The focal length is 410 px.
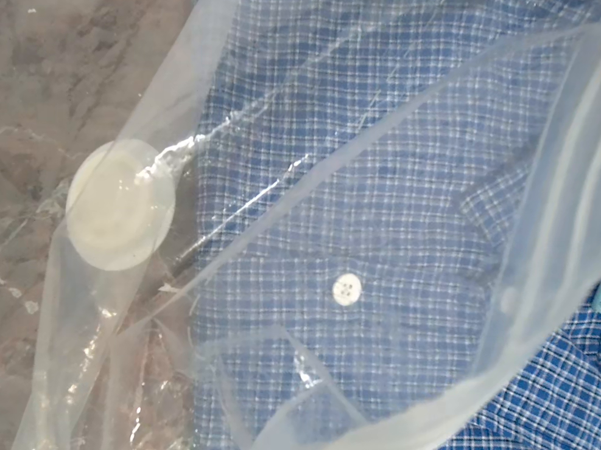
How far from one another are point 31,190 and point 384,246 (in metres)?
0.159

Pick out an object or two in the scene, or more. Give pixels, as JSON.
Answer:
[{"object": "round white valve", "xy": [120, 204]}]

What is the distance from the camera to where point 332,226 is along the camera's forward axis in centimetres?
17.8

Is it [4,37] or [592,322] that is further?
[592,322]

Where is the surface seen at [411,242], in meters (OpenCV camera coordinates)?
(0.045, 0.008, 0.184)

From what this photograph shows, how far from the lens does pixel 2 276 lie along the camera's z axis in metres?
0.163

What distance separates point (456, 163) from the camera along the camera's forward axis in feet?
0.630

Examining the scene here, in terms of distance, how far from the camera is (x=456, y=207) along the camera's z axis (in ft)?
0.622

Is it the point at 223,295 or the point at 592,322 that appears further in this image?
the point at 592,322

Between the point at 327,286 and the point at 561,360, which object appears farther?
the point at 561,360

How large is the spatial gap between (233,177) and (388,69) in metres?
0.079

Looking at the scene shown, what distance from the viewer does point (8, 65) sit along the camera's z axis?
6.90 inches

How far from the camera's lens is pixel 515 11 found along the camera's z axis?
0.206 m

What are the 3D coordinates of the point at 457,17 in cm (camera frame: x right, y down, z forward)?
(6.4, -8.2, 20.0)

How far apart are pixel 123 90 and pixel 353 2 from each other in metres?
0.109

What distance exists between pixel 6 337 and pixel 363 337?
0.159 metres

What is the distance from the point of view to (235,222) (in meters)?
0.176

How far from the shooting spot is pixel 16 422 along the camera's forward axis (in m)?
0.156
